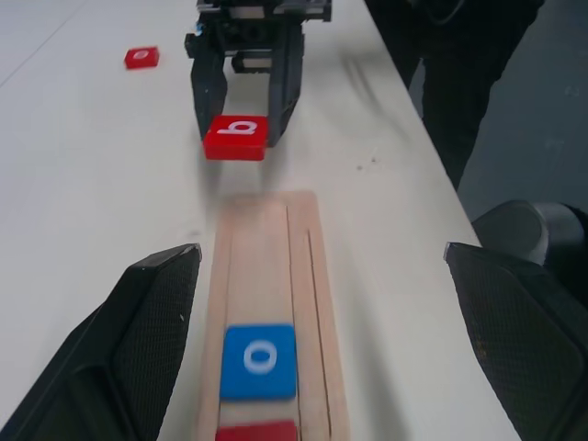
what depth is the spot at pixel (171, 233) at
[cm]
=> 23.2cm
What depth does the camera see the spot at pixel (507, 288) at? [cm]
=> 7.5cm
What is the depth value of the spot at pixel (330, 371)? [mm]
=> 172mm
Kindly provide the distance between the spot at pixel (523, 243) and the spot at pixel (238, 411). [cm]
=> 30.0cm
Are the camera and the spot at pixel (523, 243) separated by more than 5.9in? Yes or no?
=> yes
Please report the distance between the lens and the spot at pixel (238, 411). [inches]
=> 6.3in
